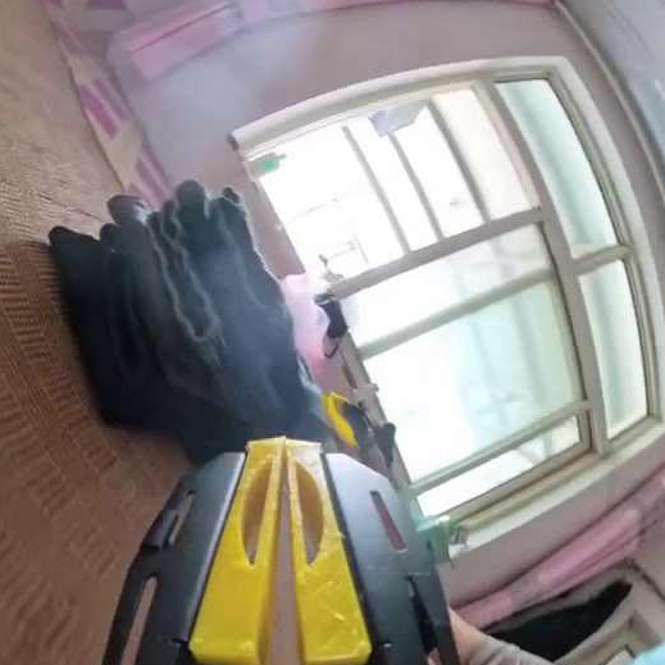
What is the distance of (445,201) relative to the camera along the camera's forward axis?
169.2 centimetres

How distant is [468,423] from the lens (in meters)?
1.72

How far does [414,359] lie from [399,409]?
245 millimetres

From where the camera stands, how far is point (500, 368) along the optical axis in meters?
1.73

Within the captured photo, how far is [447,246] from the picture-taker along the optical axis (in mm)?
1644

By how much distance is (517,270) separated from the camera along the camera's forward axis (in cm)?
171.4

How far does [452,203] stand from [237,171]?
38.44 inches

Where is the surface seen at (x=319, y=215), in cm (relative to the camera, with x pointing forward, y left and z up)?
(161.4, 4.8, 52.2)

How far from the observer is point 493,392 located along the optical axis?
68.11 inches

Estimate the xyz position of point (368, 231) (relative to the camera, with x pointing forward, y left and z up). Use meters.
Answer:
(1.642, -0.164, 0.459)

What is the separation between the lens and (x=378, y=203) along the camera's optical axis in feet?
5.40

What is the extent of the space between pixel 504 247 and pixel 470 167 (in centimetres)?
42.9

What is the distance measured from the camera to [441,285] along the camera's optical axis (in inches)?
65.93

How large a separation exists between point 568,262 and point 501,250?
394 mm

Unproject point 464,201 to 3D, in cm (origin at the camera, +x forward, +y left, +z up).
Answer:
(170.4, -63.5, 65.6)

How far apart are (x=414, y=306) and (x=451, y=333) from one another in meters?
0.22

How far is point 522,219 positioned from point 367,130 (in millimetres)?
835

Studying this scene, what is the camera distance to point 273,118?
145.5 centimetres
